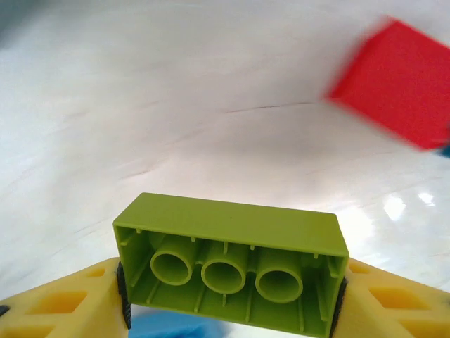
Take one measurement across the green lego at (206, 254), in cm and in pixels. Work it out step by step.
Actual size ~ 6.1 cm
Endpoints: (116, 238), (341, 278)
Apparent size = sqrt((341 - 116)**2 + (278 - 238)**2) = 229 px
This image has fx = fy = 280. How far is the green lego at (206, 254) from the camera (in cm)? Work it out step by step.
Distance from the camera = focal length * actual size / apparent size = 280 * 6.1 / 229 = 7.5 cm
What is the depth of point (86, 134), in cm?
16.0
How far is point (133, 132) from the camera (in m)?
0.153
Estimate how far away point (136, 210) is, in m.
0.082
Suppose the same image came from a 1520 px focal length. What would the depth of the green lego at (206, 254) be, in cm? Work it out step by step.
Distance from the camera = focal length * actual size / apparent size = 1520 * 6.1 / 229 = 40.5 cm
